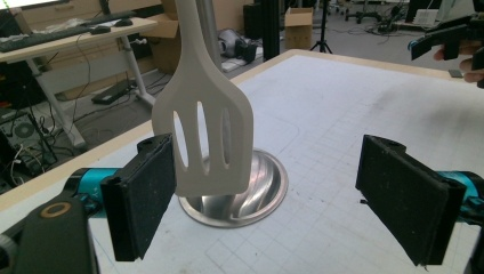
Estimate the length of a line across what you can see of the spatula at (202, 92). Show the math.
Physical size ≈ 12.3 cm
Opposite edges: (202, 37), (202, 194)
Apparent size = 194 − 37 = 157 px
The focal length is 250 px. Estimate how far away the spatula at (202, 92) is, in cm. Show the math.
Distance = focal length × physical size ÷ apparent size = 250 × 12.3 ÷ 157 = 19.6 cm
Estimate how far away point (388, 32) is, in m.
3.152
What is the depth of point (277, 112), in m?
0.481
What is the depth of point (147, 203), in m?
0.074
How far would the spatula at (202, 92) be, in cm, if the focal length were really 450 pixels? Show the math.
Distance = focal length × physical size ÷ apparent size = 450 × 12.3 ÷ 157 = 35.3 cm
